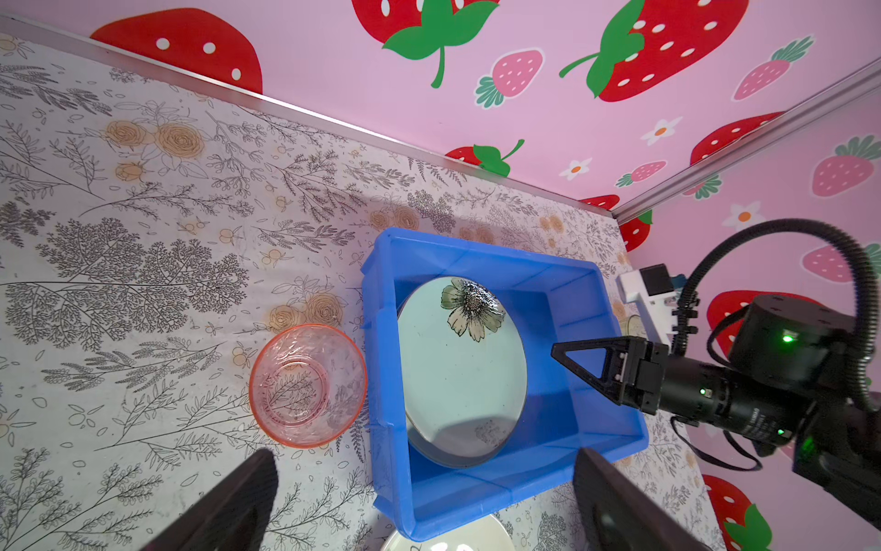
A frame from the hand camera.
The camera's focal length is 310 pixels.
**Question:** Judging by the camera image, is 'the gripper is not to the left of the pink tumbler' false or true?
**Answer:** True.

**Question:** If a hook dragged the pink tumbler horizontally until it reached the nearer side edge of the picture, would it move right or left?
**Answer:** Left.

